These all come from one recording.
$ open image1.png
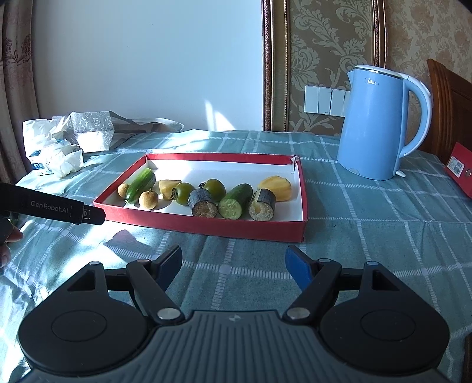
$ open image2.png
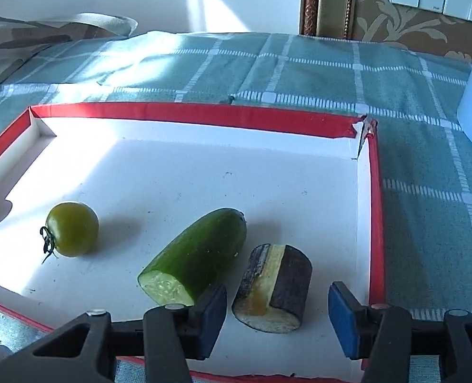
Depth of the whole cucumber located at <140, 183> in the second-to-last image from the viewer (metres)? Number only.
0.342

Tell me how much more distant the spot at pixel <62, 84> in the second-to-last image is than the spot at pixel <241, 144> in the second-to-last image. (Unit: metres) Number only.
0.202

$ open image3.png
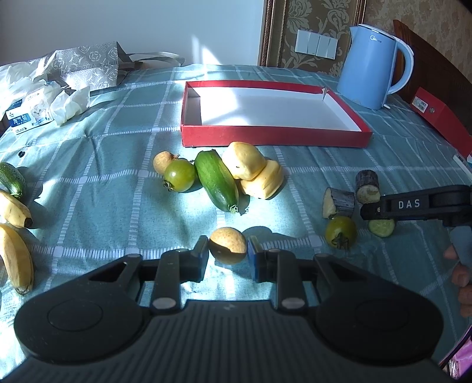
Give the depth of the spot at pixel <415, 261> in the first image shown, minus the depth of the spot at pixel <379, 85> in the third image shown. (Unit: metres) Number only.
-0.228

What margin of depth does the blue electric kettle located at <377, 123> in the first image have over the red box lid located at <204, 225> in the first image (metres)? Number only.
0.080

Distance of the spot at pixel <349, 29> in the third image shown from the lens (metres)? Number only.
0.578

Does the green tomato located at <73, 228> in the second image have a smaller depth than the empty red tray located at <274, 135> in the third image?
yes

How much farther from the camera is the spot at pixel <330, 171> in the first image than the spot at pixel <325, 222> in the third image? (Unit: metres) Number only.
0.200

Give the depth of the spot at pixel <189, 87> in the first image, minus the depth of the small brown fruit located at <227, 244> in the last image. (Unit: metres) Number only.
0.584

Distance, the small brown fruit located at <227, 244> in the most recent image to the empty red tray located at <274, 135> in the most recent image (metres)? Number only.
0.197

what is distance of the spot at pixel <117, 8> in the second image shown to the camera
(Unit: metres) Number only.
0.628

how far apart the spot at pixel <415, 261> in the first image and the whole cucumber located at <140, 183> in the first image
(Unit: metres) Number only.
0.433

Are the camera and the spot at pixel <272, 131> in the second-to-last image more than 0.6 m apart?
no

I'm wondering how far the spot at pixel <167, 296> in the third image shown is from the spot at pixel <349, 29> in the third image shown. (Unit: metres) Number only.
0.946

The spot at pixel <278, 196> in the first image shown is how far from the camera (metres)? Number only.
0.325

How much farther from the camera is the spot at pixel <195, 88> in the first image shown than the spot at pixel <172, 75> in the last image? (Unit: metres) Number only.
0.220

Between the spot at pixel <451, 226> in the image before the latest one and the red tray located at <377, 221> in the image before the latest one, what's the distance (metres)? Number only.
0.080

